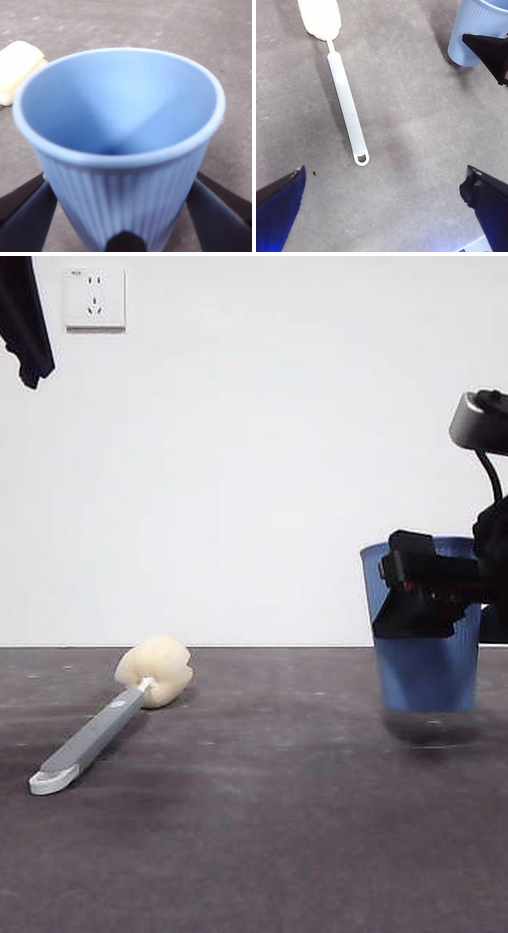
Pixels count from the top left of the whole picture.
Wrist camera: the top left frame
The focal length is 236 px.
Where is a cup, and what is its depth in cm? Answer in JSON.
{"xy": [118, 132], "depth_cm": 13.8}
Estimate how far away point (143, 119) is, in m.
0.129
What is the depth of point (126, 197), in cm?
7.0
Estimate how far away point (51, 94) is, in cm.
10.4
